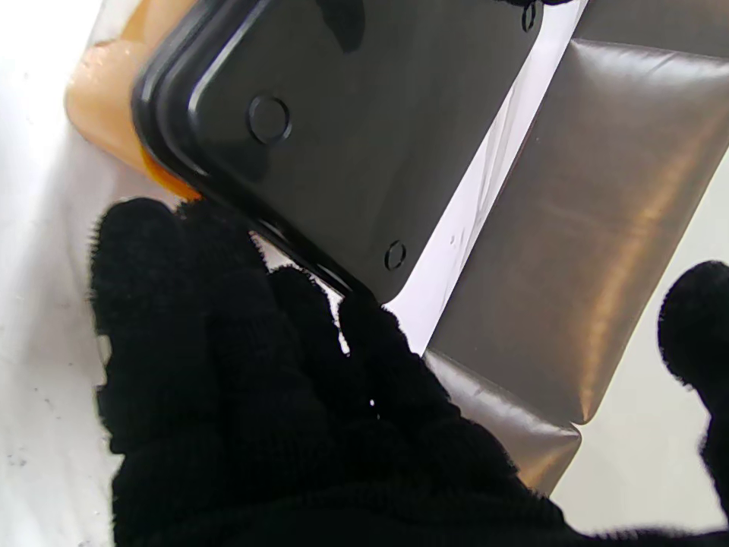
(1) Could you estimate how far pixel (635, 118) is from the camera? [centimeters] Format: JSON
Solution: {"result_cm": 40.4}
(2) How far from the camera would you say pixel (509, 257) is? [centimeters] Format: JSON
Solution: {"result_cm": 44.5}
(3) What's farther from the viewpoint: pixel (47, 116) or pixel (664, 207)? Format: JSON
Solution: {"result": "pixel (664, 207)"}
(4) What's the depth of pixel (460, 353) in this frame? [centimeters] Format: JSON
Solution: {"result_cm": 45.2}
